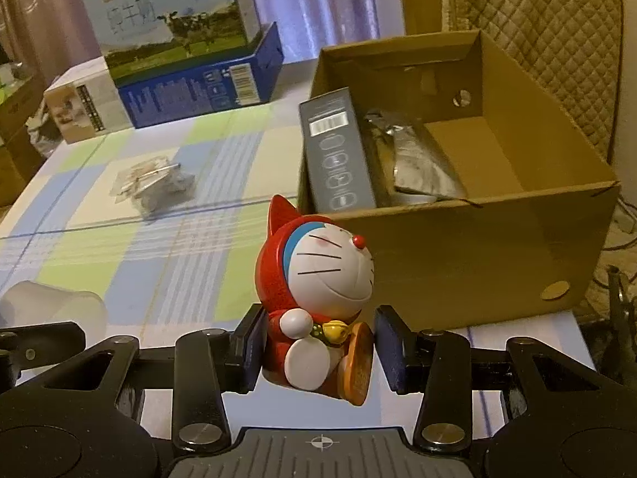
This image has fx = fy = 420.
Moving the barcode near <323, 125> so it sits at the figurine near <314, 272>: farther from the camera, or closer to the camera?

closer

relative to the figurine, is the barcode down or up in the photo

up

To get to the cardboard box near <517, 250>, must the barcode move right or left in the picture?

right

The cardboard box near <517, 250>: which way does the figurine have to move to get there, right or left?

right

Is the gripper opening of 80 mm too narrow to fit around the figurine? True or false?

false

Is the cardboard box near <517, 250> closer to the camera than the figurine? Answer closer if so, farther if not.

farther

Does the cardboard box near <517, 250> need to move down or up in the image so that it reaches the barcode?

up

